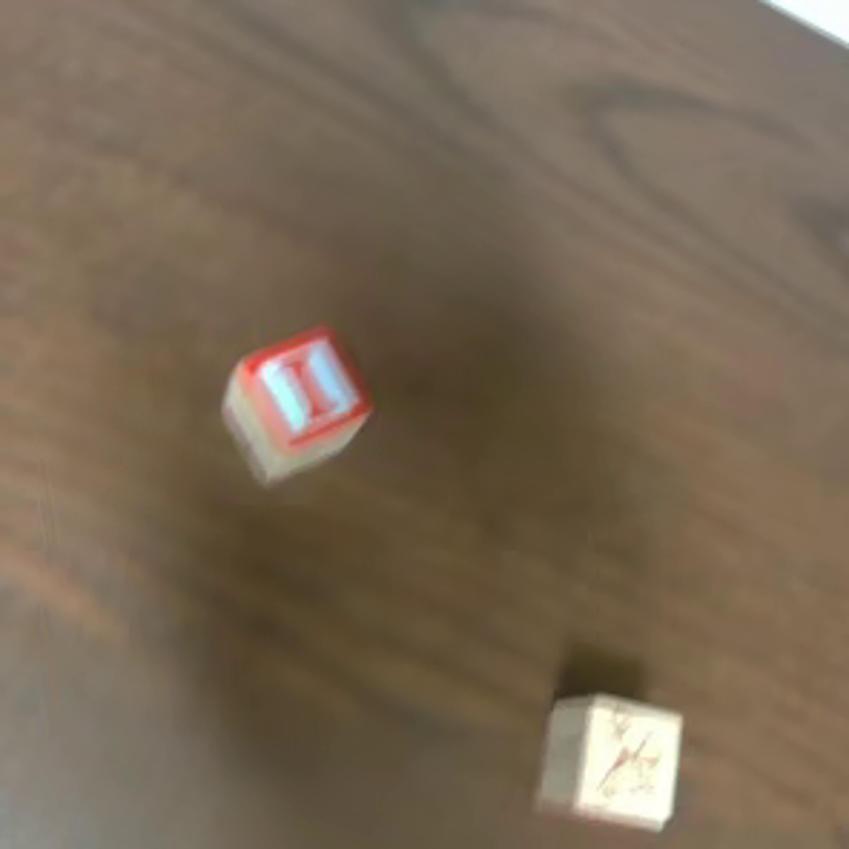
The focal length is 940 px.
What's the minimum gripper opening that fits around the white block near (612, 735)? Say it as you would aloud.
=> Thirty-eight millimetres
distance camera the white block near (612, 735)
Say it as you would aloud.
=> Two hundred sixty-nine millimetres
